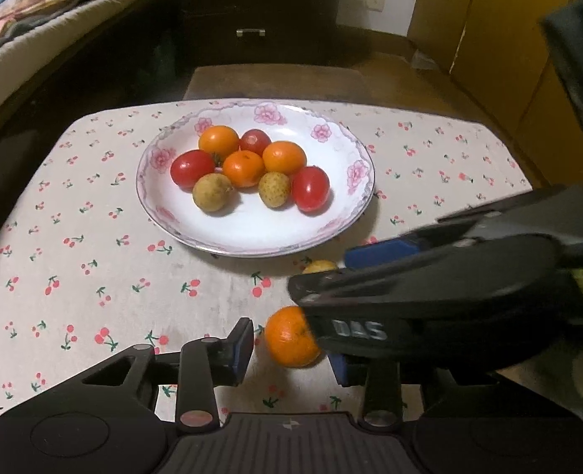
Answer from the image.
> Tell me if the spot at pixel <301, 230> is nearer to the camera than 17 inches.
Yes
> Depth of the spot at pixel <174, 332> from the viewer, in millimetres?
About 180 millimetres from the camera.
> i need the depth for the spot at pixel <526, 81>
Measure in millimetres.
Roughly 598 millimetres from the viewpoint.
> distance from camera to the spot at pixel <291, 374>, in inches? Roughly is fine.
I'd estimate 7 inches.
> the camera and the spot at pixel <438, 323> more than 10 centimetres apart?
No
